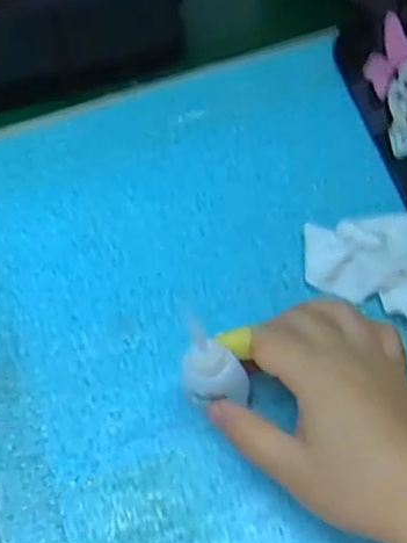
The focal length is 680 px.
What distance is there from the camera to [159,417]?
36.3 cm

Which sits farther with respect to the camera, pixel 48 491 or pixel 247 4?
pixel 247 4

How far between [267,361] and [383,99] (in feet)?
0.674

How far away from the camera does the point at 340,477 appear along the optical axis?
29.2 centimetres

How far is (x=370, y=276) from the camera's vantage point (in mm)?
383

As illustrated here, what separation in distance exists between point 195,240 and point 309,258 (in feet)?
0.233

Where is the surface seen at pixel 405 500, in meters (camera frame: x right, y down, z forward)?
(0.082, 0.094, 0.277)

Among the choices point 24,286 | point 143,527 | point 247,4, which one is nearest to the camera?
point 143,527

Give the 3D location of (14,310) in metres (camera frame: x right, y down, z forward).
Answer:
(-0.114, 0.023, 0.405)

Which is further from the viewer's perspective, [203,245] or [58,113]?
[58,113]

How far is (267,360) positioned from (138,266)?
12.7 cm

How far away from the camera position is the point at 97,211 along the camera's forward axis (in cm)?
43.9

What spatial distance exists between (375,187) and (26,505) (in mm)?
277

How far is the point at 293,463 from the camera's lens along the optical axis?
0.304m

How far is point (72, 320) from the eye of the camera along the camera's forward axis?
0.398 meters

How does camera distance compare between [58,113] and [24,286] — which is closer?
[24,286]

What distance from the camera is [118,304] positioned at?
40.2cm

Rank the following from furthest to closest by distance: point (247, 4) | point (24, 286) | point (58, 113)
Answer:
point (247, 4) → point (58, 113) → point (24, 286)

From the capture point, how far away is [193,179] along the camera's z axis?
444 millimetres

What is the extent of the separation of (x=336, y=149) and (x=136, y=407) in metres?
0.214

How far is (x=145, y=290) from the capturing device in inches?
15.96

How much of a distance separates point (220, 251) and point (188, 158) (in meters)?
0.078

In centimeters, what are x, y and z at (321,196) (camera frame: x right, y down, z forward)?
(7.4, -4.7, 42.9)
